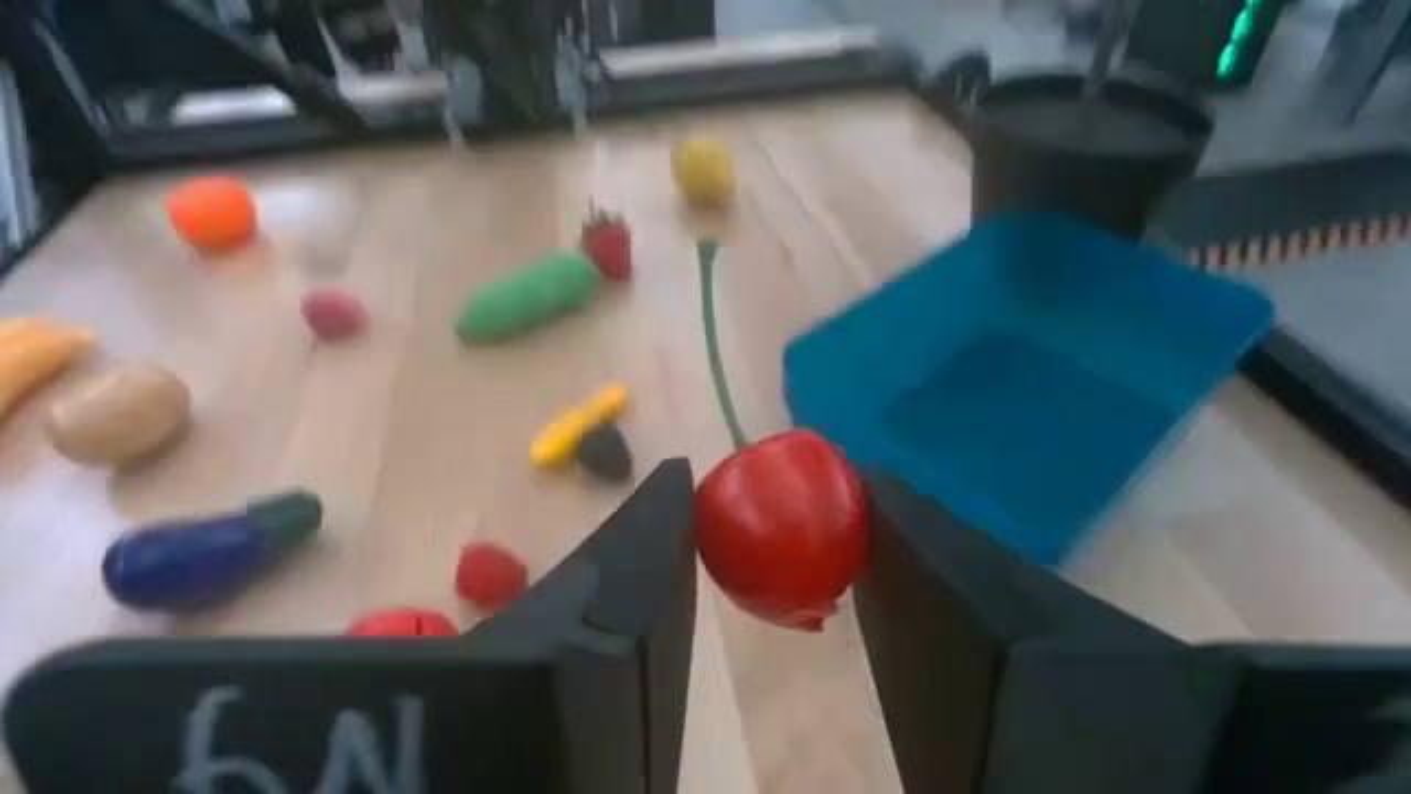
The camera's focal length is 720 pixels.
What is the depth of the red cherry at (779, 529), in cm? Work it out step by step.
Physical size ≈ 2.5 cm
Edges: (729, 597), (839, 450)
Size in pixels = sqrt((839 - 729)^2 + (597 - 450)^2) = 184 px
Depth = focal length * physical size / size in pixels = 720 * 2.5 / 184 = 9.8 cm
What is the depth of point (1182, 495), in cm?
31.3
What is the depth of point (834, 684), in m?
0.26
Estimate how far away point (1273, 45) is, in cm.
338.9
